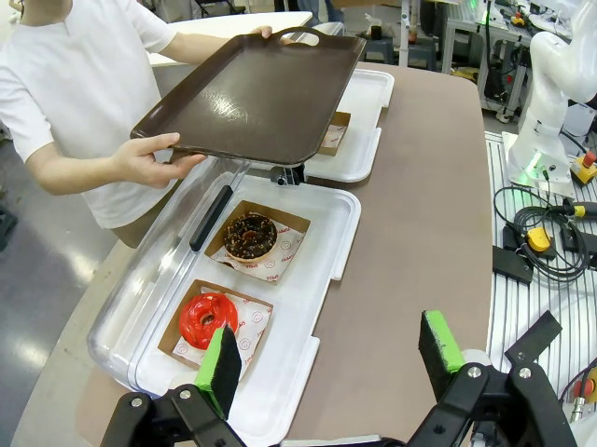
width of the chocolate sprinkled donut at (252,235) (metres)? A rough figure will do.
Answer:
~0.09 metres.
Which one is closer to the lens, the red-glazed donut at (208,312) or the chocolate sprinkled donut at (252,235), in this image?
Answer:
The red-glazed donut.
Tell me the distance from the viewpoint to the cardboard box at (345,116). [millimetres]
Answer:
~753 millimetres.
